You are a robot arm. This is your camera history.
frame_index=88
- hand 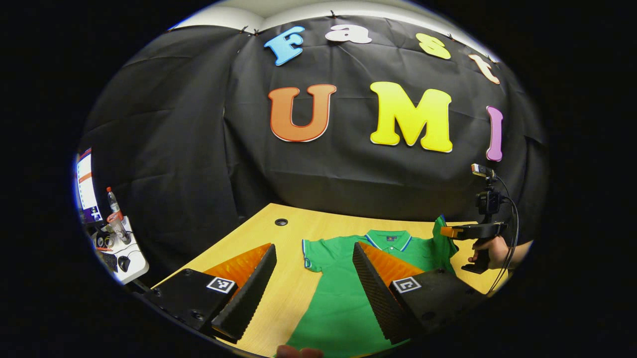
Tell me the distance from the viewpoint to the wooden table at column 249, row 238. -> about 46.2 cm
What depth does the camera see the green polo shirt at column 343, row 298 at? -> about 24.4 cm
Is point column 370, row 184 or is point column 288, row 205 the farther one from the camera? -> point column 288, row 205
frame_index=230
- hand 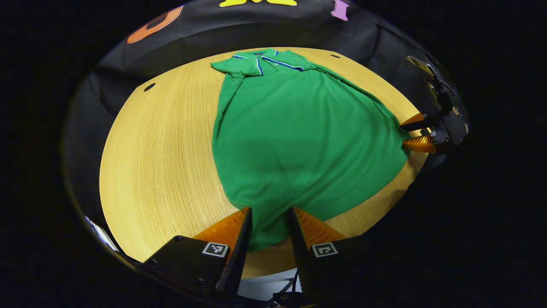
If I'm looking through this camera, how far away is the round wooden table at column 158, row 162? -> about 14.4 cm
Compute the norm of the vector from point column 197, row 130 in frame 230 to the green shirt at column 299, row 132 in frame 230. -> about 14.2 cm
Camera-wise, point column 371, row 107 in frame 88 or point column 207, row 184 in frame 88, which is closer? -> point column 371, row 107 in frame 88
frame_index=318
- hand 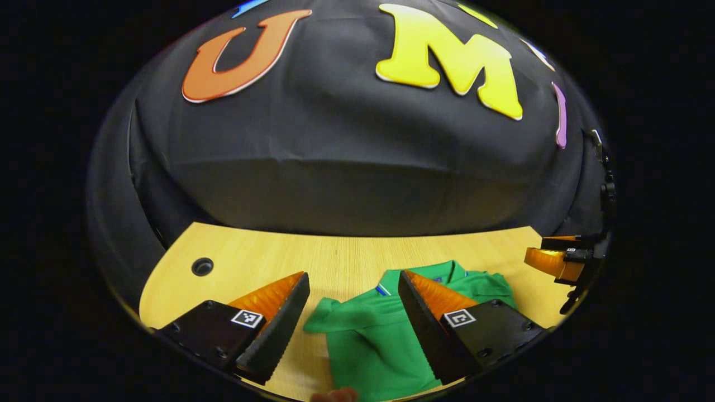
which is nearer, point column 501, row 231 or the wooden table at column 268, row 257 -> the wooden table at column 268, row 257
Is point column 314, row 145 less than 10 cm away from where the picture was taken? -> no
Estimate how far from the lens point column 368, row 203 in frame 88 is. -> about 61.3 cm
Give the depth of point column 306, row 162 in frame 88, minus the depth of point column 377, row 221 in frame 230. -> 50.5 cm
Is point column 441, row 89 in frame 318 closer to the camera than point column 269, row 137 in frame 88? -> yes
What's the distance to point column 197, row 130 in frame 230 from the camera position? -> about 17.1 cm
